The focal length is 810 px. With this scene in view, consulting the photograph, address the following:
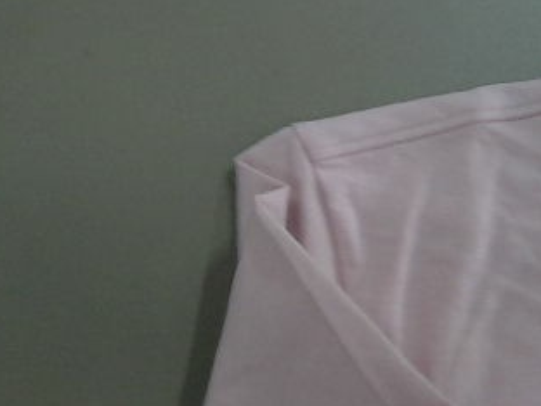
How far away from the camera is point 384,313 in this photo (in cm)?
26.0

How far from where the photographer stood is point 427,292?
0.26m

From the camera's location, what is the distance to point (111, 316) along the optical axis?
257 mm

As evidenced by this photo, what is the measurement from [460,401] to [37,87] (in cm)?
17.5

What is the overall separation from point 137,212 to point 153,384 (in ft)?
0.18

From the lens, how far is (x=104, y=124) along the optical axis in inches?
11.04

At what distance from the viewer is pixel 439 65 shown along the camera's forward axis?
11.68 inches

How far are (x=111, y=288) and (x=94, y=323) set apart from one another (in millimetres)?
12

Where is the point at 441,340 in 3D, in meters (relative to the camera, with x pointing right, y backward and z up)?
(0.055, -0.258, -0.045)

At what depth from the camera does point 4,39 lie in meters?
0.29

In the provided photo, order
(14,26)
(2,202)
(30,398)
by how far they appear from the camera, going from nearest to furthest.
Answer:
(30,398) < (2,202) < (14,26)

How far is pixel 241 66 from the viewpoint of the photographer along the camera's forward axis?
0.29 m

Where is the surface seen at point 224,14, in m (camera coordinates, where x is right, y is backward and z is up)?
(-0.017, -0.299, 0.069)

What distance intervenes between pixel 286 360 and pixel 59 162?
0.10 metres

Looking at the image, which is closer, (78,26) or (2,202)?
(2,202)

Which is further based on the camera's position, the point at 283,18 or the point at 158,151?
the point at 283,18

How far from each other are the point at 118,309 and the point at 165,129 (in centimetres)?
6.4

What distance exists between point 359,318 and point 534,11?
159mm

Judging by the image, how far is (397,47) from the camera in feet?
0.98

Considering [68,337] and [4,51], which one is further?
[4,51]

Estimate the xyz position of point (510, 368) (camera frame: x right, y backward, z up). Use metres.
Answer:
(0.078, -0.256, -0.054)

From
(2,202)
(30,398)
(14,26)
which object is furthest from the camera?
(14,26)

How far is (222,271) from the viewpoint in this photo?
26.4cm
